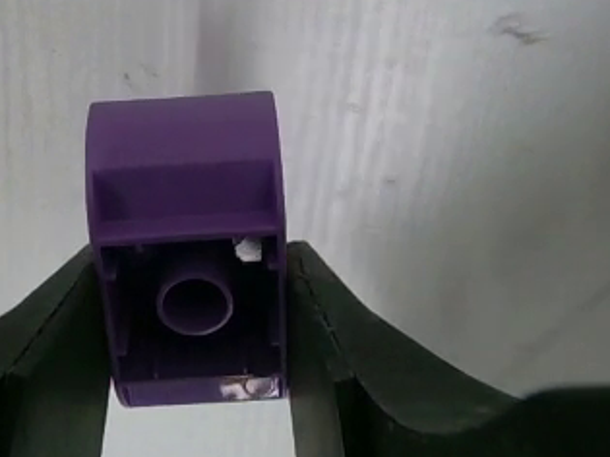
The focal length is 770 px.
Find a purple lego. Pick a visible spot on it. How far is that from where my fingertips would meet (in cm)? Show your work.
Where the fingertips would meet: at (201, 261), depth ≈ 14.9 cm
Purple lego: at (183, 171), depth ≈ 11.4 cm
Ahead = object depth - fingertip depth = 11.4 - 14.9 = -3.5 cm
Right of the fingertips ≈ -0.2 cm
Down from the fingertips ≈ -1.8 cm
Total distance = √(ahead² + right² + down²) = √((-3.5)² + (-0.2)² + (-1.8)²) = 3.9 cm
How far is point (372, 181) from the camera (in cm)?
18.3
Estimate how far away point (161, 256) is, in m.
0.13
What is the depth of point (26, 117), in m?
0.18
